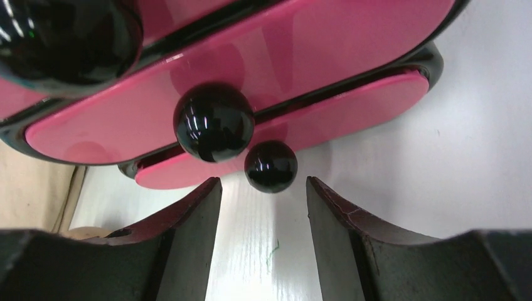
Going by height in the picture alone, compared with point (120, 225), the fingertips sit higher.
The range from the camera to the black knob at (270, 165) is 5.5 inches.
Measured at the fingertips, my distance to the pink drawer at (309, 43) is 3.2 inches.
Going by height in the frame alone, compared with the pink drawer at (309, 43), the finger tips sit lower.
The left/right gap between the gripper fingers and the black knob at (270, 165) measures 0.2 inches right.
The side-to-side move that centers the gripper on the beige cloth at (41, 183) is 7.9 inches left.
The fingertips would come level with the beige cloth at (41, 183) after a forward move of 2.0 inches.
